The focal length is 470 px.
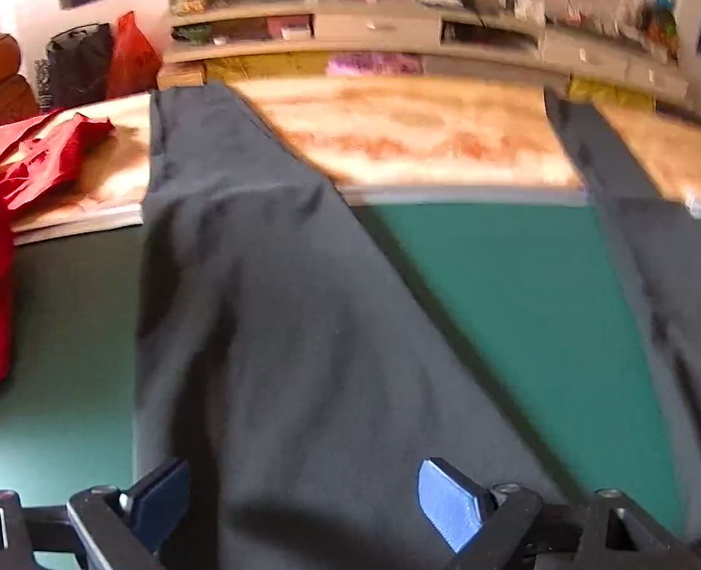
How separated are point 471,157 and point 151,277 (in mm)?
286

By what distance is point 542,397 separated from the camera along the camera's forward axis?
0.199 metres

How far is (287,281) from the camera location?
0.775ft

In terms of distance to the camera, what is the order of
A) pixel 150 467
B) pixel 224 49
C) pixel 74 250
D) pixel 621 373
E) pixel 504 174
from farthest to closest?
pixel 224 49, pixel 504 174, pixel 74 250, pixel 621 373, pixel 150 467

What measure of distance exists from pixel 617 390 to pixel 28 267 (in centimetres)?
34.3

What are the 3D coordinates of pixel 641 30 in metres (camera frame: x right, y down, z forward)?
(1.526, -1.374, 1.826)

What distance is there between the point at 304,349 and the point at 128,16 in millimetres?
1844

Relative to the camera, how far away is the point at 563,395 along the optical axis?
201mm

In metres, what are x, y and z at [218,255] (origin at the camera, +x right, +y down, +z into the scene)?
(-0.071, -0.017, 0.247)

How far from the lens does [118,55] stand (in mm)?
1490

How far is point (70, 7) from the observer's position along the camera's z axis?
1447mm

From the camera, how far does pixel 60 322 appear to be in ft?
0.695

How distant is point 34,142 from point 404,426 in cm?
46.9

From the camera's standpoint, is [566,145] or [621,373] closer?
[621,373]

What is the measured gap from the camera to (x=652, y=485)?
0.166m

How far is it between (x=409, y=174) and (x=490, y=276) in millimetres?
133

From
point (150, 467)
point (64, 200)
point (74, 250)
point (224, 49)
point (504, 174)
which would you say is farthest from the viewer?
point (224, 49)

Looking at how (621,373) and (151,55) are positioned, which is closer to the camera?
(621,373)

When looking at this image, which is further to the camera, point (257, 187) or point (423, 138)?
point (423, 138)

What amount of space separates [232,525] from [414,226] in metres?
0.200

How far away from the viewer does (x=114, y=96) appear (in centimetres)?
154.7

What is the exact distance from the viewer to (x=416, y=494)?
0.159m

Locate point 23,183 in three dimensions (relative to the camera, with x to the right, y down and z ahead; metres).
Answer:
(-0.286, -0.102, 0.338)
